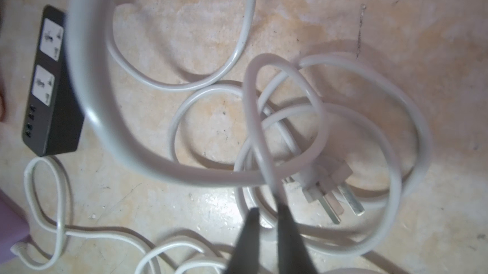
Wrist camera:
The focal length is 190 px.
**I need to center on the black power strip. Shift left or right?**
Left

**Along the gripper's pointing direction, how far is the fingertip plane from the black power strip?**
0.128m

